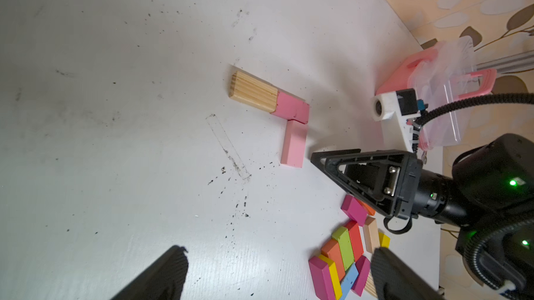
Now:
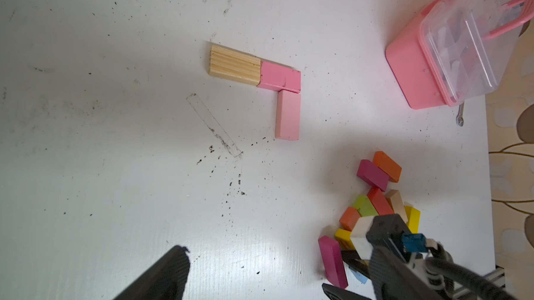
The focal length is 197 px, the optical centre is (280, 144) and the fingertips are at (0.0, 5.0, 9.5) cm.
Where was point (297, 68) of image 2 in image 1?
[307, 101]
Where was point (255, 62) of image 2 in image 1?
[273, 92]
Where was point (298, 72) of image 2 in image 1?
[307, 105]
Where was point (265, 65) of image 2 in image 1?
[281, 95]
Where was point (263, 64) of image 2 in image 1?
[280, 94]
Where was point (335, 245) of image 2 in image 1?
[323, 266]
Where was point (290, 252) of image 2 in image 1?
[282, 274]
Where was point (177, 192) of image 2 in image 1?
[186, 212]
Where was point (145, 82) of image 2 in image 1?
[168, 97]
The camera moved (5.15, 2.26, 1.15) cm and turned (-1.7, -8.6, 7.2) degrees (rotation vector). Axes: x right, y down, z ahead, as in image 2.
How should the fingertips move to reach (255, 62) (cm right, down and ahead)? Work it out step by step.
In image 1: (273, 92)
Lens distortion: small
Corrected for the turn = (273, 92) rotated by (1.7, 8.6, -7.2) degrees = (296, 85)
Parallax in x = 296 - 255 = 41 px
Pixels from centre = 296 - 280 = 16 px
Depth = (focal length · move right - pixels from centre · move ahead) / parallax = (197 · 5.15 - 16 · 1.15) / 41 = (1014.55 - 18.4) / 41 = 996.15 / 41 = 24.3 cm
Right of the camera ≈ -3.0 cm
Down from the camera ≈ -9.4 cm
Offset = (right, down, depth) - fingertips = (-3.0, -9.4, 24.3) - (0.0, 5.0, 9.5) = (-3.0, -14.4, 14.8) cm
Between the fingers? no
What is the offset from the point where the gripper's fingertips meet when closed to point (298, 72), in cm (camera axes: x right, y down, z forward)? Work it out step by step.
In image 1: (307, 105)
Lens distortion: small
Corrected for the turn = (307, 105) rotated by (1.7, 8.6, -7.2) degrees = (332, 92)
Parallax in x = 332 - 298 = 34 px
Pixels from centre = 332 - 280 = 52 px
Depth = (focal length · move right - pixels from centre · move ahead) / parallax = (197 · 5.15 - 52 · 1.15) / 34 = (1014.55 - 59.8) / 34 = 954.75 / 34 = 28.1 cm
Right of the camera ≈ 2.5 cm
Down from the camera ≈ -9.7 cm
Offset = (right, down, depth) - fingertips = (2.5, -9.7, 28.1) - (0.0, 5.0, 9.5) = (2.5, -14.7, 18.6) cm
Between the fingers? no
